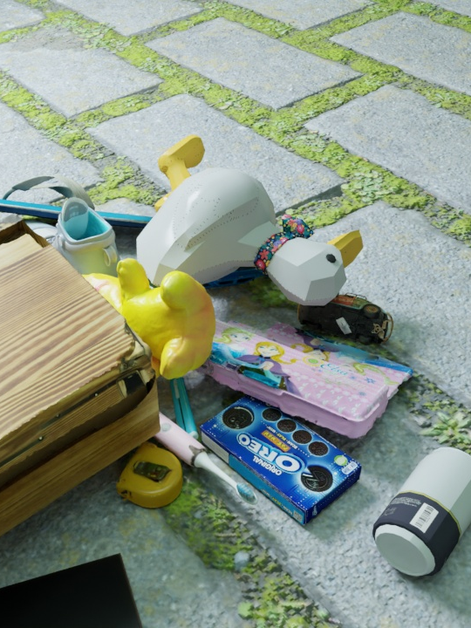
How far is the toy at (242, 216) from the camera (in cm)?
95.0
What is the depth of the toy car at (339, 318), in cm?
95.5
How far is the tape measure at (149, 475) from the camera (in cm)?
80.7
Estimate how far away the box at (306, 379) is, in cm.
89.6
